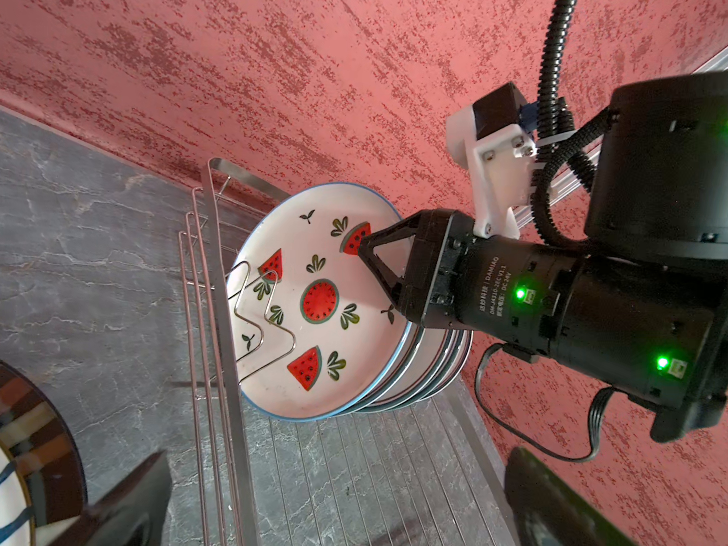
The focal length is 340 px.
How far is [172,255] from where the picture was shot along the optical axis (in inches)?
13.97

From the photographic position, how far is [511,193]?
22.0 cm

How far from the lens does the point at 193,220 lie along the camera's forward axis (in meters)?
0.408

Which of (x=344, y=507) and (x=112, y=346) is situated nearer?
(x=112, y=346)

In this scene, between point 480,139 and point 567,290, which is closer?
point 567,290

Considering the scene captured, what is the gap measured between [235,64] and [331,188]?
7.18 inches

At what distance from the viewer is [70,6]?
28.4 centimetres

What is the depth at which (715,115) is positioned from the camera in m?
0.122

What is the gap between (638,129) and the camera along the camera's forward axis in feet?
0.448

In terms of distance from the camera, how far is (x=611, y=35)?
535mm

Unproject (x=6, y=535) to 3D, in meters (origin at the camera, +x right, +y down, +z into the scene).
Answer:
(-0.176, 0.121, 0.152)

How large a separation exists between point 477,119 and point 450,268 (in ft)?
0.312

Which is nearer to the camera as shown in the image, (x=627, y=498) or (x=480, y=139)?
(x=480, y=139)

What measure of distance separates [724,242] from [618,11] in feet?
1.814

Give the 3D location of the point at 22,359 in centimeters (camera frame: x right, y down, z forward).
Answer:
(-23.2, 5.5, 21.1)

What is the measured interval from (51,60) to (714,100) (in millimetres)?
479

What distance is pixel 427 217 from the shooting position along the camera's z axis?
0.673ft
